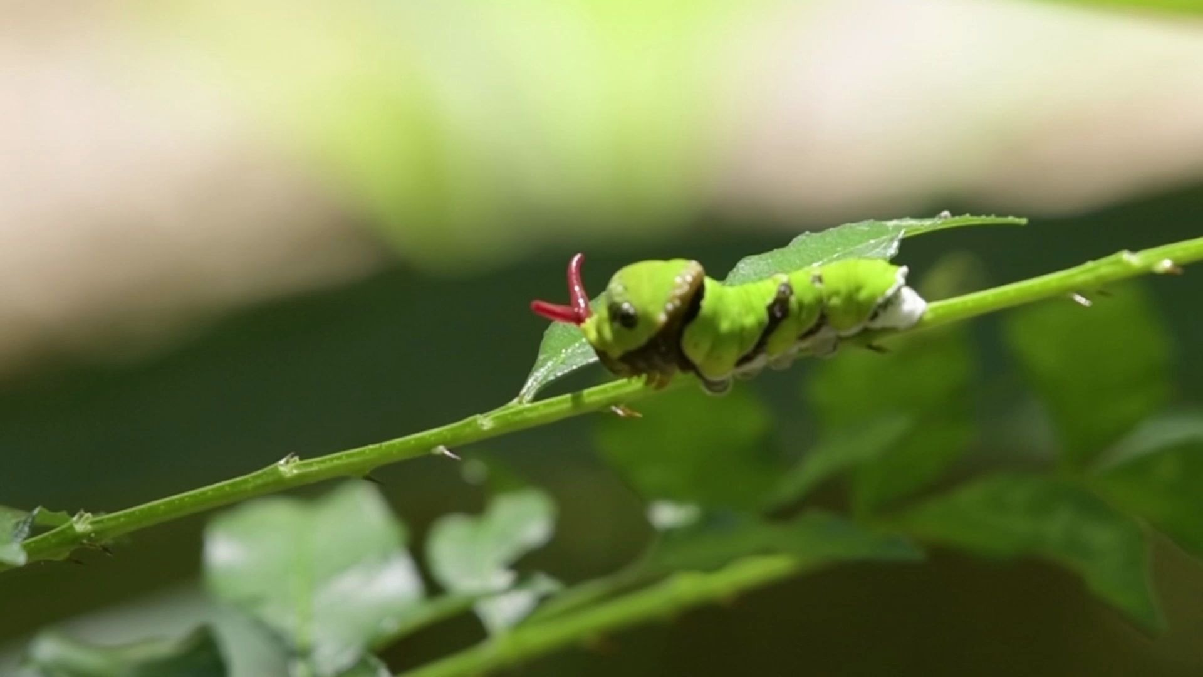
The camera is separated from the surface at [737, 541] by 0.21 m.
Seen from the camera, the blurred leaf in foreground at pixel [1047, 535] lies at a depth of 0.22 m.
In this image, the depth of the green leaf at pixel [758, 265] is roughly 0.17 m.
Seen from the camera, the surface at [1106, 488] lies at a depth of 0.23 m.
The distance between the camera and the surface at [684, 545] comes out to 0.22 m.
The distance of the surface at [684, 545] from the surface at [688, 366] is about 0.05 m.
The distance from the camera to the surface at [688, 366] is 0.18 m.
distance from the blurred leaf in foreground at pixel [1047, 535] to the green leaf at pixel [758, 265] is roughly 0.07 m
